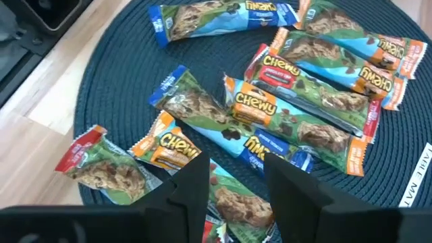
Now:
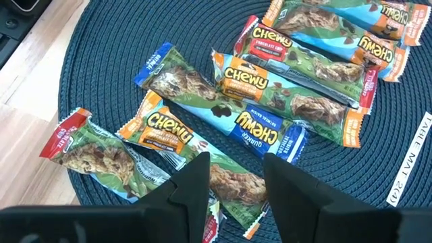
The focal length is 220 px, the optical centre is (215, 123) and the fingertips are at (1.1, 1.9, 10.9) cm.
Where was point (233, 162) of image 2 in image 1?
[241, 185]
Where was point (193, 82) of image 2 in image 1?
[205, 105]
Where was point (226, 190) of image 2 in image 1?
[233, 212]
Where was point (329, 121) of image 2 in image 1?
[334, 149]
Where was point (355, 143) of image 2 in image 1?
[358, 171]
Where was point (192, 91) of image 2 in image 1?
[203, 114]
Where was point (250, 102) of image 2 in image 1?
[259, 127]
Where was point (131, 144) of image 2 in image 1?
[142, 162]
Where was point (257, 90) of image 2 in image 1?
[266, 116]
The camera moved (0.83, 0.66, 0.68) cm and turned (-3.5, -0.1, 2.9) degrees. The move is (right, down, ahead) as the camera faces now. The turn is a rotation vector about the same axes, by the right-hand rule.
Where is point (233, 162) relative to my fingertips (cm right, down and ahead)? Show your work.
Match in image 1: (241, 185)
Lens distortion: small, but the parallax is too slight for a reliable depth
Estimated depth ~ 16.2 cm
Right of the camera = (x - centre x) * depth / focal length = (233 - 215) * 16.2 / 220 = 1.3 cm
Down from the camera = (y - centre y) * depth / focal length = (162 - 123) * 16.2 / 220 = 2.9 cm
From the fingertips = (right, down, depth) - fingertips = (1.3, 2.9, 16.2) - (1.1, 1.9, 10.9) = (0.2, 1.0, 5.3) cm
If I closed now, would that point be between the fingertips? no
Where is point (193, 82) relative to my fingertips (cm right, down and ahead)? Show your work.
Match in image 1: (205, 105)
Lens distortion: small
With the camera's turn undone = (205, 105) rotated by (3.5, 0.1, -2.9) degrees = (204, 92)
Parallax in x = 204 - 193 = 11 px
Pixels from centre = 204 - 215 = -11 px
Depth = (focal length * move right - pixels from centre * move ahead) / parallax = (220 * 0.83 - (-11) * 0.68) / 11 = (182.6 - (-7.48)) / 11 = 190.08 / 11 = 17.3 cm
Right of the camera = (x - centre x) * depth / focal length = (193 - 215) * 17.3 / 220 = -1.7 cm
Down from the camera = (y - centre y) * depth / focal length = (82 - 123) * 17.3 / 220 = -3.2 cm
From the fingertips = (right, down, depth) - fingertips = (-1.7, -3.2, 17.3) - (1.1, 1.9, 10.9) = (-2.8, -5.1, 6.4) cm
If I closed now, would that point be between the fingertips? no
